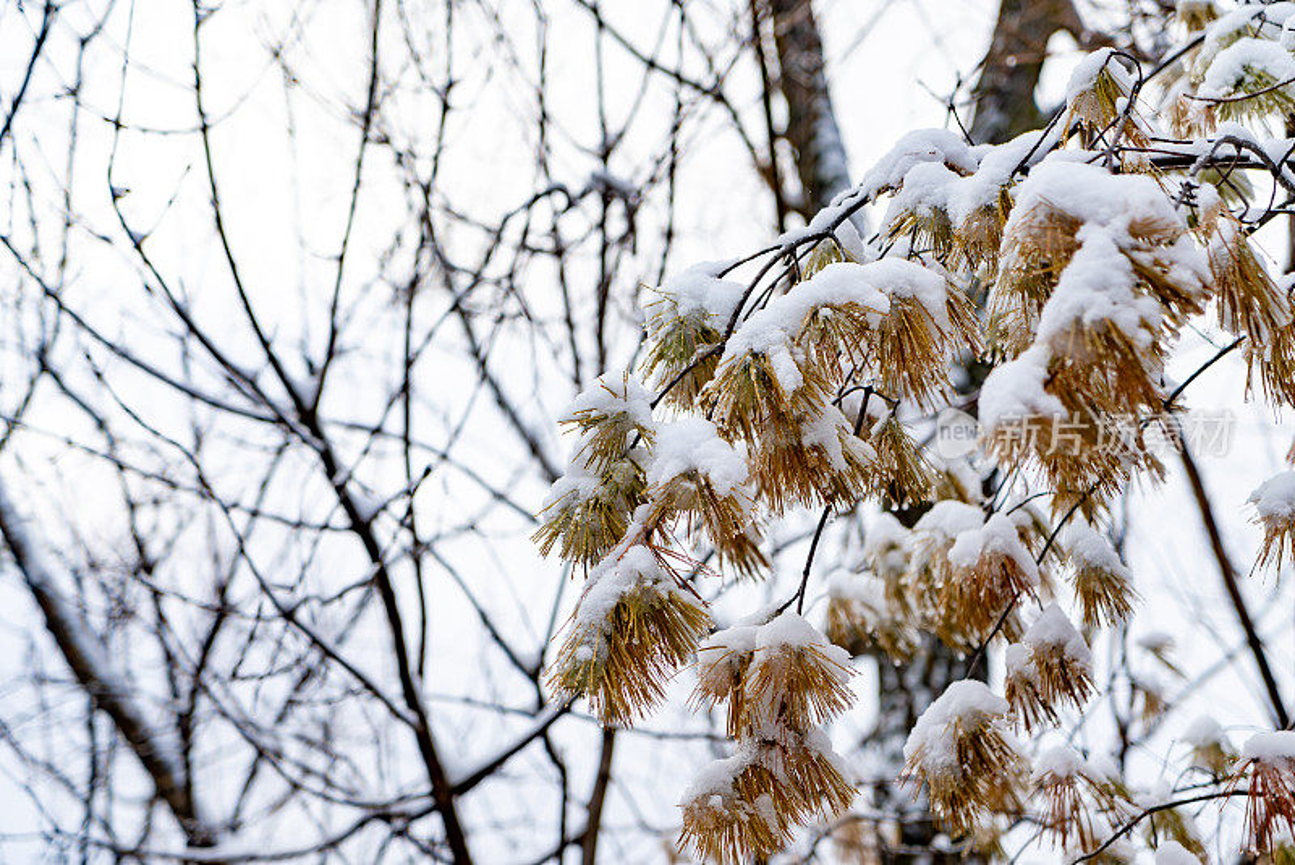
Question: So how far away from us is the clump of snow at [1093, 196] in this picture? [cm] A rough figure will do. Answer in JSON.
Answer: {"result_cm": 58}

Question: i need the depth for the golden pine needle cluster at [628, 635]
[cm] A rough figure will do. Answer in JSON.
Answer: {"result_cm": 68}

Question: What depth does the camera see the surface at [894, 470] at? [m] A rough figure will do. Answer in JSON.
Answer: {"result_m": 0.90}

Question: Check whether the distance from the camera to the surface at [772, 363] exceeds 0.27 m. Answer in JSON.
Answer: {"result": true}

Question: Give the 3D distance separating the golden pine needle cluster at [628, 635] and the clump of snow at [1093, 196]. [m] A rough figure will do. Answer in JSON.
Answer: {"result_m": 0.39}

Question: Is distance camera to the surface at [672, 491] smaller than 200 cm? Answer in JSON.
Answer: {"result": true}

